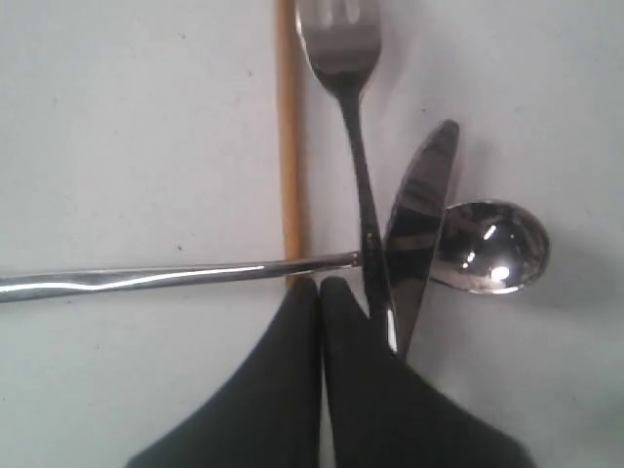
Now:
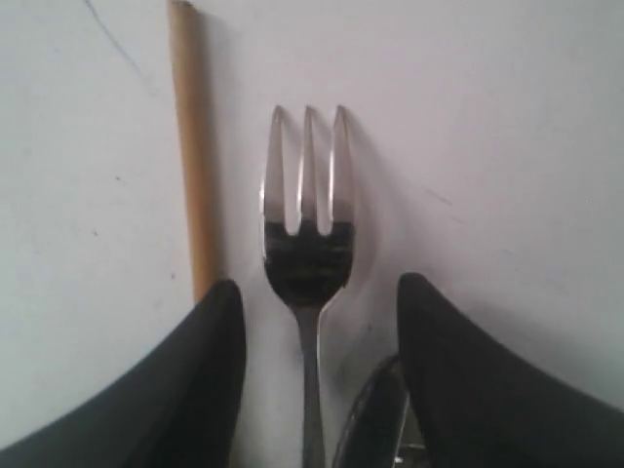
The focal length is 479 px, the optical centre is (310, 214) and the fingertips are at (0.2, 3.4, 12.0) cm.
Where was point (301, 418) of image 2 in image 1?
[358, 202]
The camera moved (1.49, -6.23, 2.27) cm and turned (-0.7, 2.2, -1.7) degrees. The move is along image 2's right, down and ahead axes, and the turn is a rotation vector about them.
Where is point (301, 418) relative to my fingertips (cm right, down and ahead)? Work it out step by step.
Same point in image 1: (358, 202)
Lens distortion: small
Corrected for the turn = (358, 202) rotated by (0.7, -2.2, 1.7) degrees = (340, 197)
Parallax in y = 197 - 418 = -221 px
Pixels from centre = 197 - 214 = -17 px
Depth = (focal length * move down - pixels from centre * move ahead) / parallax = (479 * (-6.23) - (-17) * 2.27) / (-221) = (-2984.17 - (-38.59)) / (-221) = -2945.58 / (-221) = 13.3 cm
Right of the camera = (x - centre x) * depth / focal length = (301 - 310) * 13.3 / 479 = -0.2 cm
Down from the camera = (y - centre y) * depth / focal length = (418 - 214) * 13.3 / 479 = 5.7 cm
From the fingertips = (right, down, depth) - fingertips = (-0.2, 5.7, 13.3) - (0.2, 3.4, 12.0) = (-0.4, 2.3, 1.3) cm
Between the fingers? no
